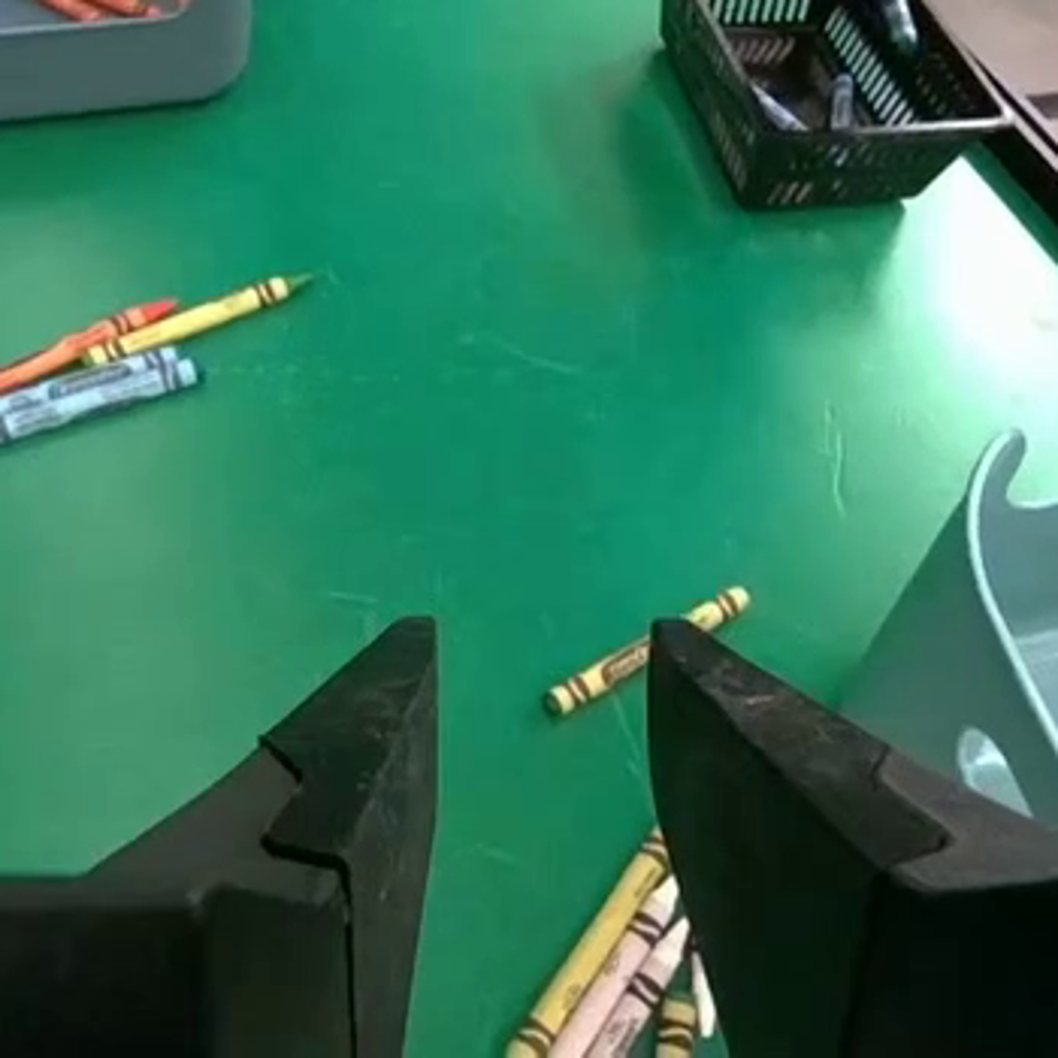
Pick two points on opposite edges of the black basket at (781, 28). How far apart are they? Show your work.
Physical size ≈ 12.6 cm
Opposite edges: (687, 89), (986, 89)
Size in the image = 986 - 687 = 299 px
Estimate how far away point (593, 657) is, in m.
0.32
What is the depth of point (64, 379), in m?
0.34
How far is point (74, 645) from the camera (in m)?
0.30
